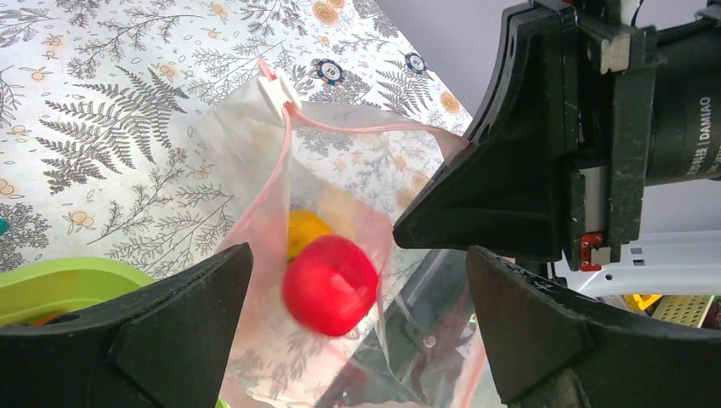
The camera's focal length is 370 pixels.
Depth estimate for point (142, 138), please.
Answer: 35.5 centimetres
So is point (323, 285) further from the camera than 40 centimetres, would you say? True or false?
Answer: false
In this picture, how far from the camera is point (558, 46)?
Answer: 11.5 centimetres
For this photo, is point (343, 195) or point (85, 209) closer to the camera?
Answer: point (85, 209)
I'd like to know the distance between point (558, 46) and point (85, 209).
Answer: 36.5 centimetres
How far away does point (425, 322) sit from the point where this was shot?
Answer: 43.2 centimetres
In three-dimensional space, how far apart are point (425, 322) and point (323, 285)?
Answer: 21.0 centimetres
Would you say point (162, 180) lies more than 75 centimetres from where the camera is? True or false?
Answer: false
